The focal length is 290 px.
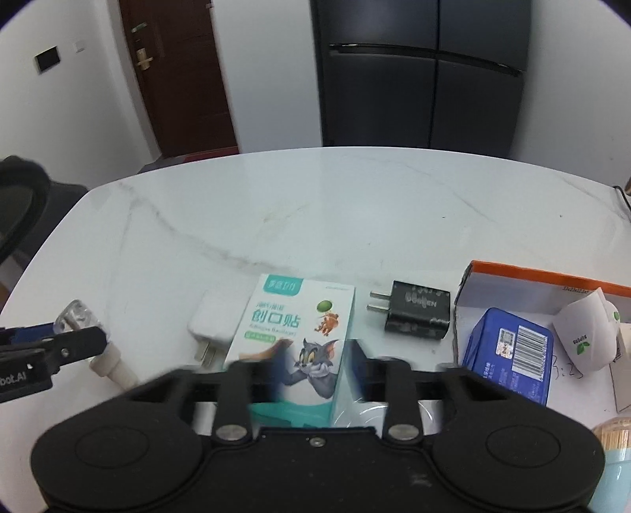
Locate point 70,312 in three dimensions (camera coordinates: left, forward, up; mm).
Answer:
(162, 141, -23)

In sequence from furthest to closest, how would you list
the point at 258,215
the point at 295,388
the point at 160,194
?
the point at 160,194 → the point at 258,215 → the point at 295,388

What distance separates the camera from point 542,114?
793mm

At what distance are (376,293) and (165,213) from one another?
0.28 metres

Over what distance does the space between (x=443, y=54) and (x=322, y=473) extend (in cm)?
123.8

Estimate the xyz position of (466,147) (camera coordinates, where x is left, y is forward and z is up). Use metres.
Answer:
(-0.641, 1.072, 0.559)

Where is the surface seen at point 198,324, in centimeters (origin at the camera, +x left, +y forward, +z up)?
(8.2, 19.1, -3.3)

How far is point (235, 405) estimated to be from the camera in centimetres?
6.8

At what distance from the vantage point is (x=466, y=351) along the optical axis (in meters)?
0.18

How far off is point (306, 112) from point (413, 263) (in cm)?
99.4

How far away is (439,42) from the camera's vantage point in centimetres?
75.7

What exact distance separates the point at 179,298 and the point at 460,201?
1.023ft

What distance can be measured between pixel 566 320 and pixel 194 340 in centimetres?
28.8

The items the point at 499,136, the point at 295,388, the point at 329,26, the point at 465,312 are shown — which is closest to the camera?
the point at 295,388

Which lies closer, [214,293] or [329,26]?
[214,293]

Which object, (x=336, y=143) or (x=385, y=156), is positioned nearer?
(x=385, y=156)

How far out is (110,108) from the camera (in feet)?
4.72

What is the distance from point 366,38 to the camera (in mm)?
792

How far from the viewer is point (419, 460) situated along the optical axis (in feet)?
0.16

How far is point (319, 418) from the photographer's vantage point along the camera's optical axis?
14.4 cm

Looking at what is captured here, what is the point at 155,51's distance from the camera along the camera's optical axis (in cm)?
138.0

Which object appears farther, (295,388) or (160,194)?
(160,194)

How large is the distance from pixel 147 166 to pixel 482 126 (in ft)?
7.55
